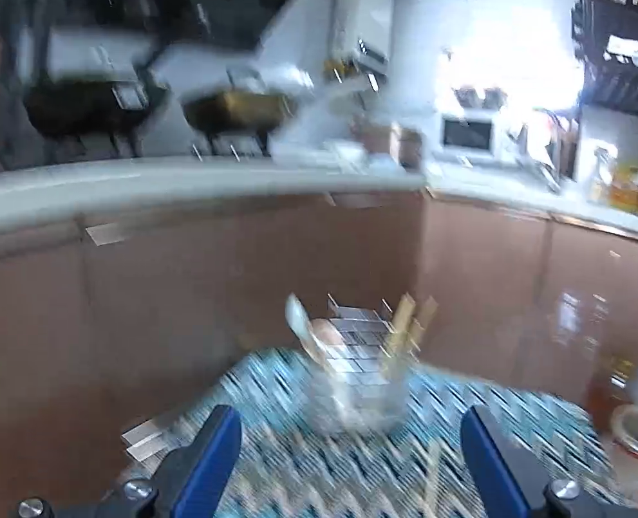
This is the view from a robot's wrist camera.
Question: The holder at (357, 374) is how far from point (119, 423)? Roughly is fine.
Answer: ~35 cm

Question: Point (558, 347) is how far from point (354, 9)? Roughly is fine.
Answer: ~163 cm

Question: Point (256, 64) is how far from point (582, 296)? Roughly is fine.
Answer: ~141 cm

